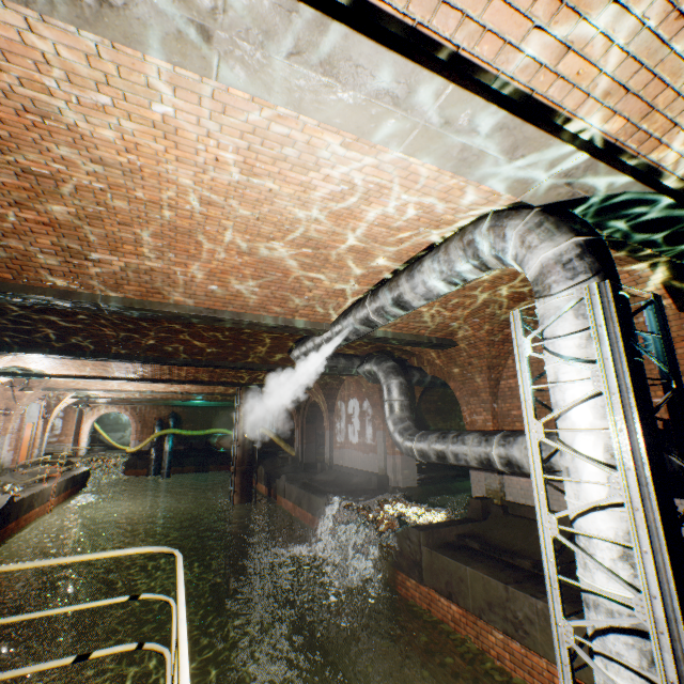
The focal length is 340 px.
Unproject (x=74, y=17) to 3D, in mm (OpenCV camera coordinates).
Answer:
(-1287, -1559, 1644)

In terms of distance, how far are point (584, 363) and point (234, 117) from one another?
10.1 ft

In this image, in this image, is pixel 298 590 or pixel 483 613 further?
pixel 298 590

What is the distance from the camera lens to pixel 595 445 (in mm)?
2371

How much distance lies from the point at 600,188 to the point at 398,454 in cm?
1061

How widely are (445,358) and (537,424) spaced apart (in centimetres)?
649

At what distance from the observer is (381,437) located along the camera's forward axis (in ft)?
41.7

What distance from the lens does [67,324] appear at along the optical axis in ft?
25.9

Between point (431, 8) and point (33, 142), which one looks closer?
point (431, 8)

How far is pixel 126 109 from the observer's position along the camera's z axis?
2467 millimetres

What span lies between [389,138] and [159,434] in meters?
31.4

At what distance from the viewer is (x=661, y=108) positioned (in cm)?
240

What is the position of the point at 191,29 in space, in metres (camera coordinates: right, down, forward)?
(-0.74, -1.55, 1.70)

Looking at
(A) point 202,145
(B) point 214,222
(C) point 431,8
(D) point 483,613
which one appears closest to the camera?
(C) point 431,8

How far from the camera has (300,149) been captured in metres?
2.77

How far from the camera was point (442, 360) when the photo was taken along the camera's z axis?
9.14m

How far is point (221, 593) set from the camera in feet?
52.4

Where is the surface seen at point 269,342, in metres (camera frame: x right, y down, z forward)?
(-2.06, 0.02, 9.77)

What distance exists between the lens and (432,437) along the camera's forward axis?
6609mm

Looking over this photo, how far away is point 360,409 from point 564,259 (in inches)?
495

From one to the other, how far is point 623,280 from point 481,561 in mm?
5278

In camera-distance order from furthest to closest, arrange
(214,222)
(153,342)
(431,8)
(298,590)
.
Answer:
(298,590) > (153,342) > (214,222) > (431,8)

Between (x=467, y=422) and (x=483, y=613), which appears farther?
(x=467, y=422)
